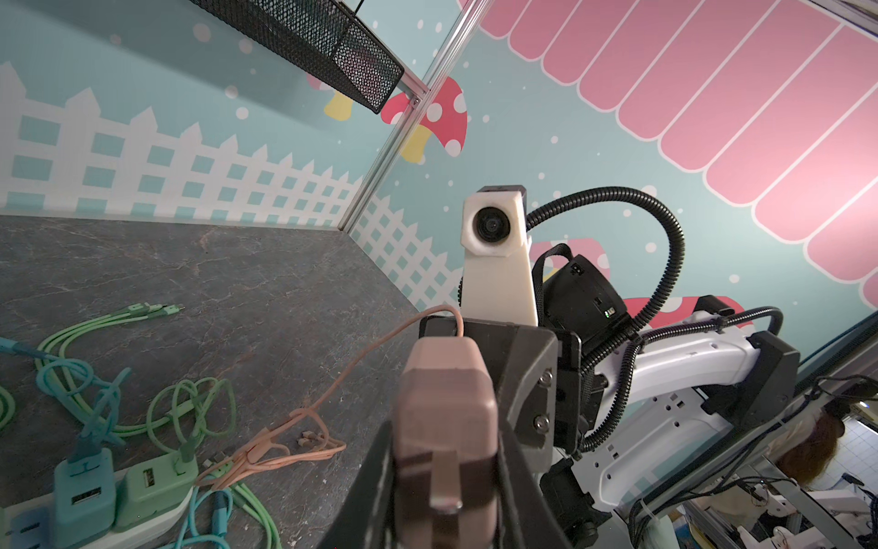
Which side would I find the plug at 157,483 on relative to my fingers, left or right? left
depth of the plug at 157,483 ~0.23 m
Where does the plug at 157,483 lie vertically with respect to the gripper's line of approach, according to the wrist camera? 0.15 m down
